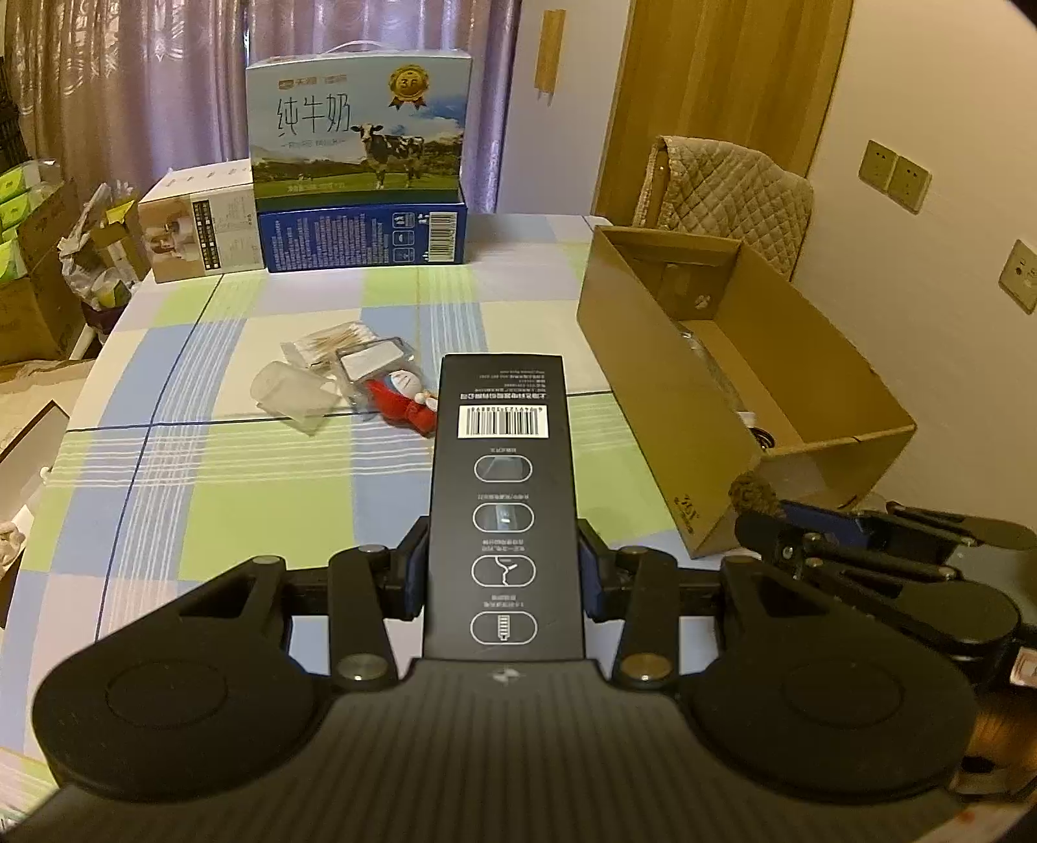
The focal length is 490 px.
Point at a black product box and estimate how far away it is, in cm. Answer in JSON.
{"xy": [503, 493], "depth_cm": 13.6}
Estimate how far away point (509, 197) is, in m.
1.434
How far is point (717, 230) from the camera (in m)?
0.830
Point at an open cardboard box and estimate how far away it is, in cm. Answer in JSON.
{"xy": [687, 390], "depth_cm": 35.2}
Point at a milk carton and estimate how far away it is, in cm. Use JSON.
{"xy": [357, 124], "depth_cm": 48.9}
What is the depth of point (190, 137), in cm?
116.2
